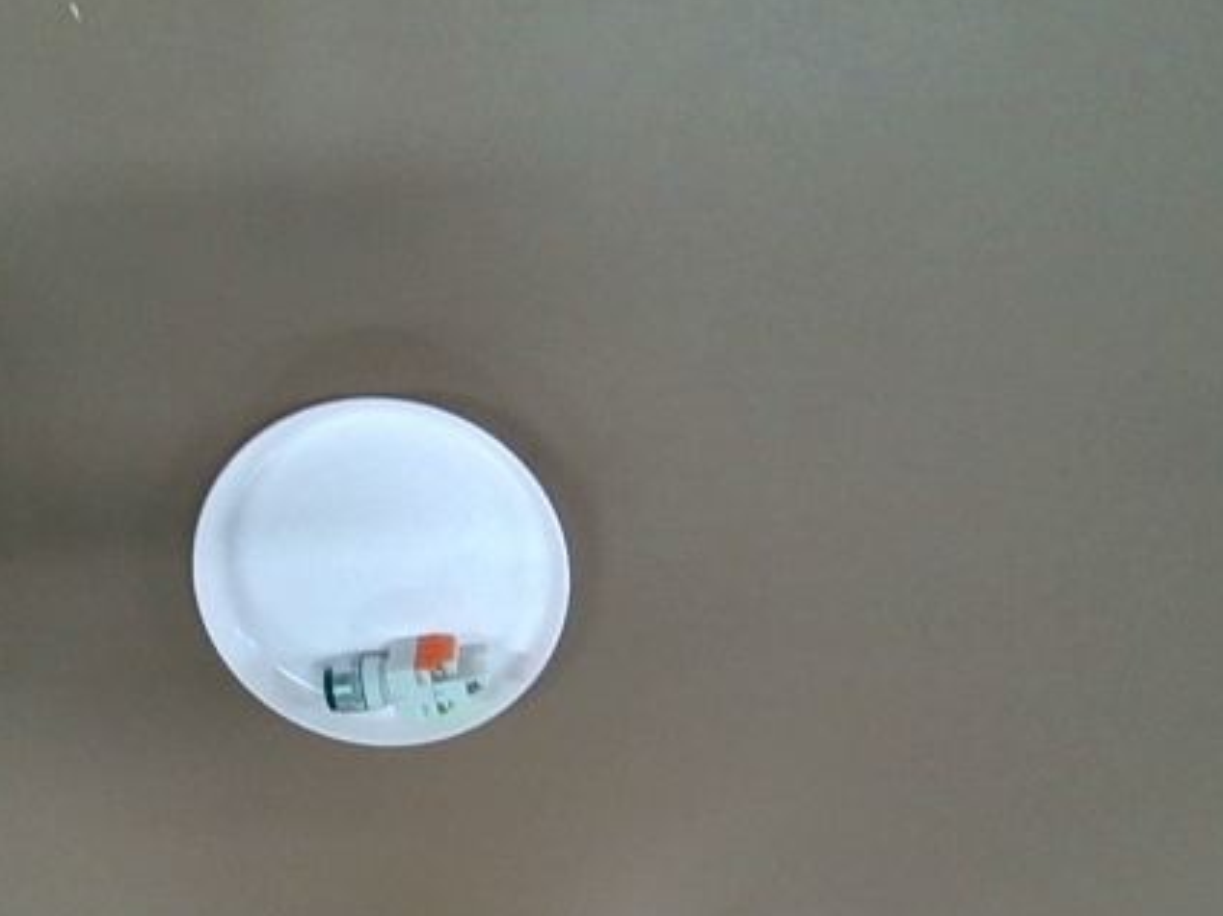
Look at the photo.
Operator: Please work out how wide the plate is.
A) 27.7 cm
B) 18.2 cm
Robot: B) 18.2 cm
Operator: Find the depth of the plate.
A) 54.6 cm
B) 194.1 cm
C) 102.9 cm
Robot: A) 54.6 cm
